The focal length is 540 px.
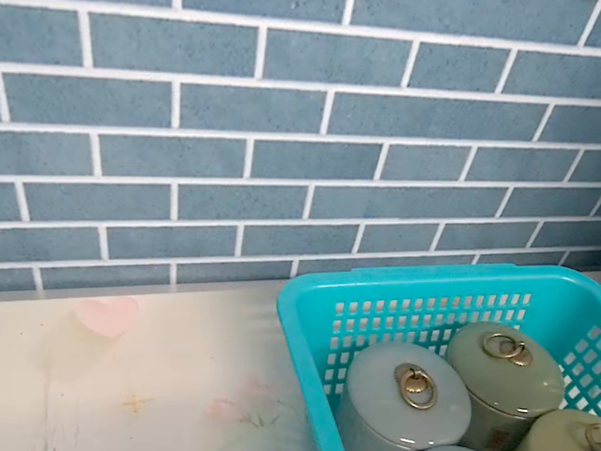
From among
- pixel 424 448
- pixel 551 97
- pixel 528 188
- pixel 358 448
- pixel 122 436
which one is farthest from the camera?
pixel 528 188

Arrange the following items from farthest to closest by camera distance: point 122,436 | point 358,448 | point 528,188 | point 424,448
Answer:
point 528,188 > point 122,436 > point 358,448 > point 424,448

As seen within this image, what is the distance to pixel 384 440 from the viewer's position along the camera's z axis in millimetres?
304

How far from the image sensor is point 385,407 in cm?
31.2

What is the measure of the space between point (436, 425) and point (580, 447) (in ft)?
0.276

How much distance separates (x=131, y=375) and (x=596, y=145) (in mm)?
487

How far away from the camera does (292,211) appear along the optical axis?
1.699 ft

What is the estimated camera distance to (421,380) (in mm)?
324

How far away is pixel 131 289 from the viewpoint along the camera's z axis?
1.701 ft

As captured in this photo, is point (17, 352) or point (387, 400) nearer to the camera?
point (387, 400)

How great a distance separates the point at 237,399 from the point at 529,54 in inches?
14.30

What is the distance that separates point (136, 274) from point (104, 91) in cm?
16.9

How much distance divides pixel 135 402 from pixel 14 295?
18.2 cm

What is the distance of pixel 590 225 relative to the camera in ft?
2.047

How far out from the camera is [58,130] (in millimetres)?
424

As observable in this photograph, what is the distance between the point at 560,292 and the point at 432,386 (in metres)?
0.157

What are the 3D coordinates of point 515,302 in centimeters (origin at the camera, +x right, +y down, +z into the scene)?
(16.6, 5.9, 42.0)

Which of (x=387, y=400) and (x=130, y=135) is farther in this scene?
(x=130, y=135)

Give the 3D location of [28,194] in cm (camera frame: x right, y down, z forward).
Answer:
(-22.5, -2.1, 44.6)

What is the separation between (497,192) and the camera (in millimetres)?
567

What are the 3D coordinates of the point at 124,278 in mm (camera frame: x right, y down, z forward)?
(-171, 51, 513)

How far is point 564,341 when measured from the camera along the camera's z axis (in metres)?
0.418

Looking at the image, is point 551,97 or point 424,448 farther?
point 551,97
